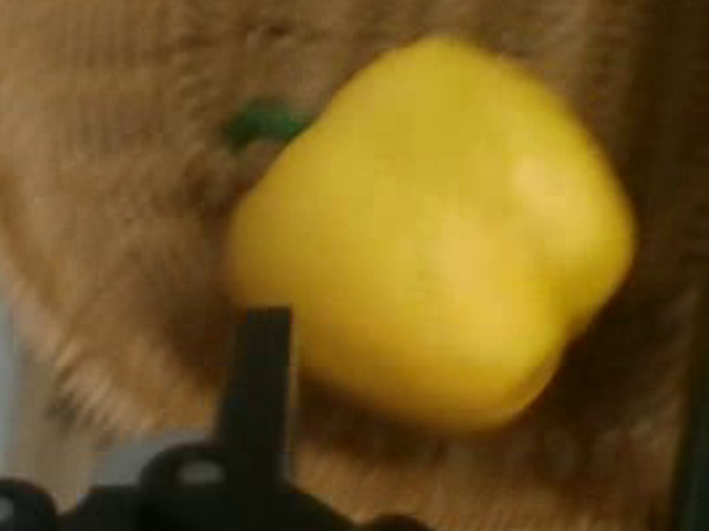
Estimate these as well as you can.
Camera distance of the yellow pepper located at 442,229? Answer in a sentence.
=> From the viewpoint of this photo, the yellow pepper located at 442,229 is 32.0 cm away.
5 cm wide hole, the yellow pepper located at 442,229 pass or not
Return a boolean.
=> False
